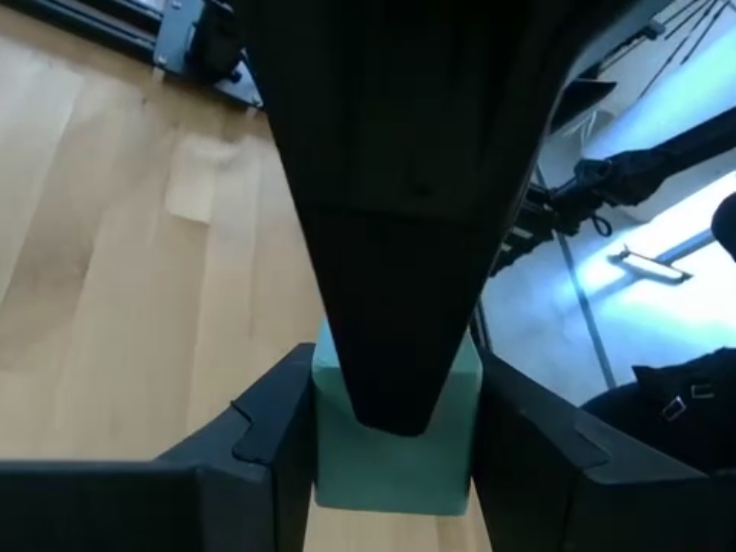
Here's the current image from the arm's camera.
Work out how far the block near column 397, row 451 is from the camera's viewpoint.
Answer:
9.1 centimetres
Work out how far the point at column 215, row 147 is from the camera's viewpoint.
Answer:
54.4 centimetres
Work out how far the point at column 74, row 321 is from the camera's viewpoint.
Answer:
37.1 centimetres
